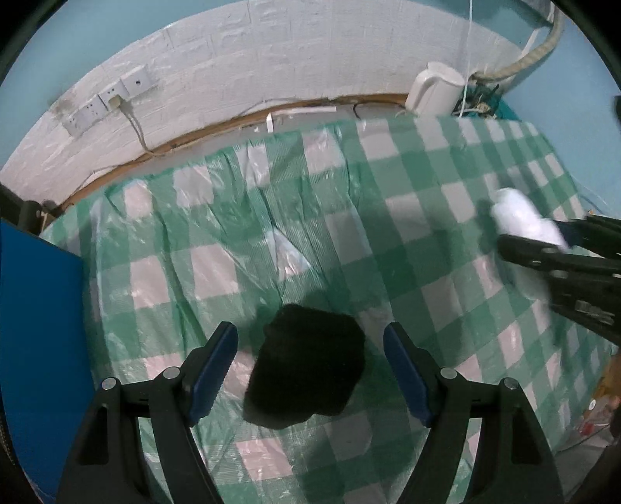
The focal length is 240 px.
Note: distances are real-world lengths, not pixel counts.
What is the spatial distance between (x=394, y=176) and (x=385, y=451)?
207mm

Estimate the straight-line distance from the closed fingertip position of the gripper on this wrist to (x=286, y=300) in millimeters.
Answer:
25

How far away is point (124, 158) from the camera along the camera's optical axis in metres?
0.582

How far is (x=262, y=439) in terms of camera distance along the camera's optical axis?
4.75 inches

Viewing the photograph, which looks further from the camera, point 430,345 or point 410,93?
point 410,93

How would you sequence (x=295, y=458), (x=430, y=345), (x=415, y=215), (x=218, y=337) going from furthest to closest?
1. (x=415, y=215)
2. (x=430, y=345)
3. (x=295, y=458)
4. (x=218, y=337)

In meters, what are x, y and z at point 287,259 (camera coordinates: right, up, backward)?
(-0.014, 0.001, -0.155)

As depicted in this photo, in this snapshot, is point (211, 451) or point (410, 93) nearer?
point (211, 451)

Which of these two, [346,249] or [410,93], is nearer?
[346,249]

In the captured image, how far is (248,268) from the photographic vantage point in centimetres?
15.1

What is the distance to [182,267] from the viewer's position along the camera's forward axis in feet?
0.480

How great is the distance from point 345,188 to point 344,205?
0.045ft

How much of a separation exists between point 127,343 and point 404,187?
237 millimetres

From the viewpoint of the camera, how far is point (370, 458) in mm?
120

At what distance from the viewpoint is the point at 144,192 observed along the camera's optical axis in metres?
0.149

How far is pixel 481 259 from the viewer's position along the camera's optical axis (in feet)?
0.540

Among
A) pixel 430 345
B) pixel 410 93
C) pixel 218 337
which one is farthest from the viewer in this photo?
pixel 410 93

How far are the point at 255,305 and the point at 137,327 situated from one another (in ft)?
0.287

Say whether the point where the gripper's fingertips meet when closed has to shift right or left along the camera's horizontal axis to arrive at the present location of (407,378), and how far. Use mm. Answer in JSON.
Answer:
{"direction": "right", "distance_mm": 38}

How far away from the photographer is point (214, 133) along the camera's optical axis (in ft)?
2.124

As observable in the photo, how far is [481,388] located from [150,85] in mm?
790

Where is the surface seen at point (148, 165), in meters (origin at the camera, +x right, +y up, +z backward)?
(-0.548, 0.328, -0.629)

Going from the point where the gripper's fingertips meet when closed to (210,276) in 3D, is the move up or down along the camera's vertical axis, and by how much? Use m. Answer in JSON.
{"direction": "up", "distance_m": 0.025}

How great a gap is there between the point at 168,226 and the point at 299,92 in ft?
2.214

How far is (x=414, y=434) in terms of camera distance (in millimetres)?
125

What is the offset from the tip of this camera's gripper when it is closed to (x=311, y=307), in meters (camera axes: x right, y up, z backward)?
(0.002, 0.005, -0.019)

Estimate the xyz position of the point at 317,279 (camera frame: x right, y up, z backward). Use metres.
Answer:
(0.006, -0.012, -0.154)
